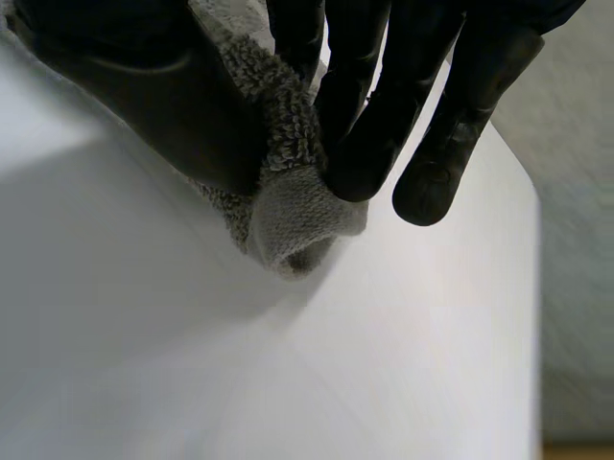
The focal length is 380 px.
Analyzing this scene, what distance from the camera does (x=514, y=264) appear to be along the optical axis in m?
0.403

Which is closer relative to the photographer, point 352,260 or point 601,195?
point 352,260

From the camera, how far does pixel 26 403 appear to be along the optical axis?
0.110 metres

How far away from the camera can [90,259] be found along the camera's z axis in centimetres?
12.9

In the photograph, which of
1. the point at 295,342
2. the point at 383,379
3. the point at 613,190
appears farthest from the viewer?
the point at 613,190

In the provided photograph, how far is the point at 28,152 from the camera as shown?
0.121m

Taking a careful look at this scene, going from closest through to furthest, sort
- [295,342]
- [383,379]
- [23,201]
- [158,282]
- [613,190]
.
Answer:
[23,201], [158,282], [295,342], [383,379], [613,190]

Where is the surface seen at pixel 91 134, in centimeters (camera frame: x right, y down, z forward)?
(-7.8, -3.4, 13.9)

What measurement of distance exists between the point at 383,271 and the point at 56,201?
0.596ft

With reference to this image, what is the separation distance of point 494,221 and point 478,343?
0.148 meters

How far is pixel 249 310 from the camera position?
0.166 metres

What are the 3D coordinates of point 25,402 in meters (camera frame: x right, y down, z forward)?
(-0.081, 0.052, 0.109)

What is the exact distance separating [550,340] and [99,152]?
0.816 m

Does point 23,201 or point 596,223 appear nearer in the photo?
point 23,201

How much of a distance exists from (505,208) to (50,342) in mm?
448

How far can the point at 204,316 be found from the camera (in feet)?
0.497

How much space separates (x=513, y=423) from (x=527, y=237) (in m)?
0.232

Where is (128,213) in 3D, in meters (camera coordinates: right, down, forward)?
(-0.065, -0.005, 0.140)

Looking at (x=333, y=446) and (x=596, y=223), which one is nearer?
(x=333, y=446)

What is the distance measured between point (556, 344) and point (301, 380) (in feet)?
2.371

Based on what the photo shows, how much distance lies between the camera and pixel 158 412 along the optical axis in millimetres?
132

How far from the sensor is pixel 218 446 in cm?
14.3

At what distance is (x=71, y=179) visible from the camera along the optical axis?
0.420ft
